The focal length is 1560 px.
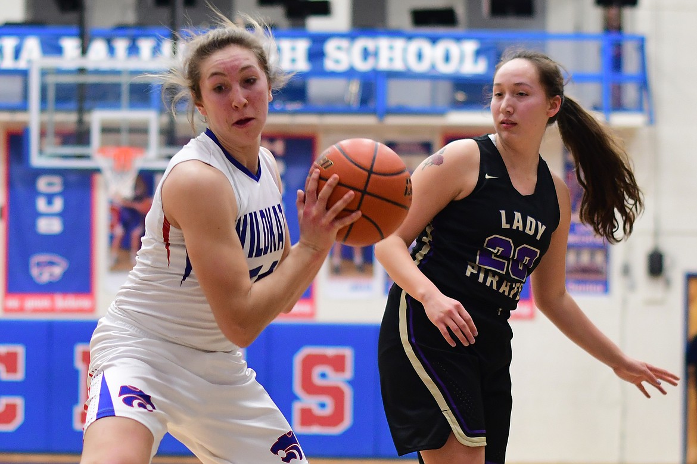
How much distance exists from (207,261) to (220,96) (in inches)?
23.4

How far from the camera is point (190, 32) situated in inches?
207

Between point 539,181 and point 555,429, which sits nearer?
point 539,181

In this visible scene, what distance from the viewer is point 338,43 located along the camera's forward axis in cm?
1637

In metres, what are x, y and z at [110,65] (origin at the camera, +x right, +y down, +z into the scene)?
(-2.26, -1.59, 14.87)

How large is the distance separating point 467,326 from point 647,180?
40.5ft

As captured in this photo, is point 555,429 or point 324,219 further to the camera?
point 555,429

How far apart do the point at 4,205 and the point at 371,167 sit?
12619mm

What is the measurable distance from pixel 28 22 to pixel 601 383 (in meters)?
7.43

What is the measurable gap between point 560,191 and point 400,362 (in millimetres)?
966

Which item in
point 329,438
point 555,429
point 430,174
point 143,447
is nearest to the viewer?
point 143,447

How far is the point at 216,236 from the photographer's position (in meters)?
4.39

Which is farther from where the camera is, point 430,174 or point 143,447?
point 430,174

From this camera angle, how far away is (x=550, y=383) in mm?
16359

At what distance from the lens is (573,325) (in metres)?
6.20

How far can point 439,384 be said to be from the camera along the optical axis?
5.29m

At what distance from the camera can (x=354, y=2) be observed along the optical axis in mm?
19016

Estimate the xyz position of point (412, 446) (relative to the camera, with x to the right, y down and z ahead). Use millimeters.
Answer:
(216, 724, 5277)

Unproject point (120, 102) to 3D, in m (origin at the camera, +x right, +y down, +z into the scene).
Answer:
(-2.33, -1.32, 15.93)

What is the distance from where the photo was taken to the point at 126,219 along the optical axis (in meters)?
17.0

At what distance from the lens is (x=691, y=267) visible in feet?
54.7

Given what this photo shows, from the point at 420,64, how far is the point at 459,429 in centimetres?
1155

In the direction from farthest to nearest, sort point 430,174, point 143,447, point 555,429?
point 555,429
point 430,174
point 143,447
